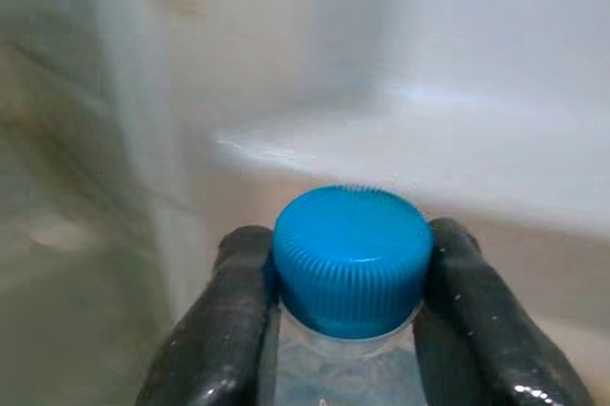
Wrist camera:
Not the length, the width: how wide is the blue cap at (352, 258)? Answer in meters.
About 0.03 meters.
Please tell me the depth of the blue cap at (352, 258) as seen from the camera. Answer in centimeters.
About 8 centimeters.
